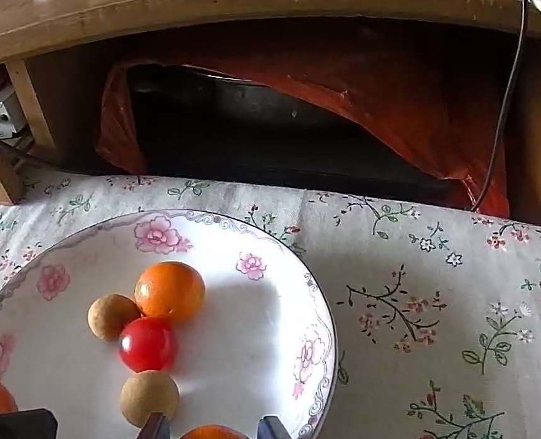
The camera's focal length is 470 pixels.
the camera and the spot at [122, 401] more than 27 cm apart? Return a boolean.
false
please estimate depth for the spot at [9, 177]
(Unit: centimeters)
33 cm
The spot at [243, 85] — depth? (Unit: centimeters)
37 cm
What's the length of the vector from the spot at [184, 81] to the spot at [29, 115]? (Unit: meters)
0.13 m
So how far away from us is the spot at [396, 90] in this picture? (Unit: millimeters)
352 mm
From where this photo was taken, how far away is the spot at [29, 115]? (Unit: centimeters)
34 cm
